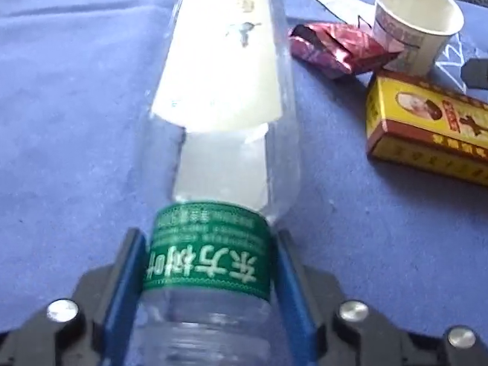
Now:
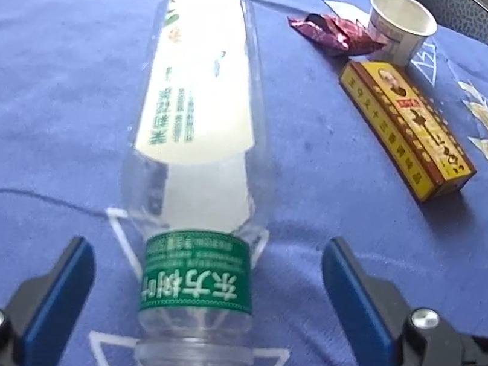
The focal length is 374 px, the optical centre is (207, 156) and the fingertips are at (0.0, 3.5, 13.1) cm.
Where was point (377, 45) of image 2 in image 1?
[390, 55]
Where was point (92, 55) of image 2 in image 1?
[8, 147]
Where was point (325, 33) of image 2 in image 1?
[319, 51]
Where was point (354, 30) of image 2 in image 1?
[357, 40]
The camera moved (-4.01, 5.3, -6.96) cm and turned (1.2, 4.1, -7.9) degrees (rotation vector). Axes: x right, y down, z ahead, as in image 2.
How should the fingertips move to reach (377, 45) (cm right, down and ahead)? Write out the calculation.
Match in image 1: (390, 55)
Lens distortion: too large to triangulate
Estimated depth ≈ 29.8 cm
Right of the camera ≈ 15.1 cm
Down from the camera ≈ -9.8 cm
From the fingertips = (right, down, depth) − fingertips = (15.1, -9.8, 29.8) − (0.0, 3.5, 13.1) = (15.1, -13.3, 16.7) cm
Between the fingers? no
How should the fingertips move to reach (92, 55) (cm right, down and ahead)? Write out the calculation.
Match in image 1: (8, 147)
Lens distortion: too large to triangulate
Estimated depth ≈ 24.5 cm
Right of the camera ≈ -8.0 cm
Down from the camera ≈ -7.0 cm
From the fingertips = (right, down, depth) − fingertips = (-8.0, -7.0, 24.5) − (0.0, 3.5, 13.1) = (-8.0, -10.5, 11.4) cm
Between the fingers? no
